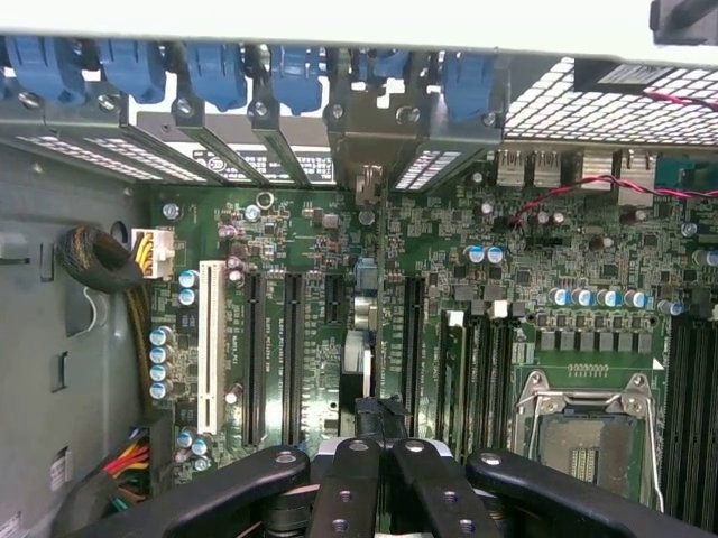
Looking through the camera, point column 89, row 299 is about 0.178 meters away.
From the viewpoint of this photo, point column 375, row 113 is 0.116 meters away.
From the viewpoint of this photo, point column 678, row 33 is 0.078 meters away.
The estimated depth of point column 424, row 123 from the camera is 0.117 meters.
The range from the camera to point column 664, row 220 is 0.231 meters.
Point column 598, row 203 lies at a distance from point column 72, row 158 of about 0.238 meters.
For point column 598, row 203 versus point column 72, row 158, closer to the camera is point column 72, row 158.
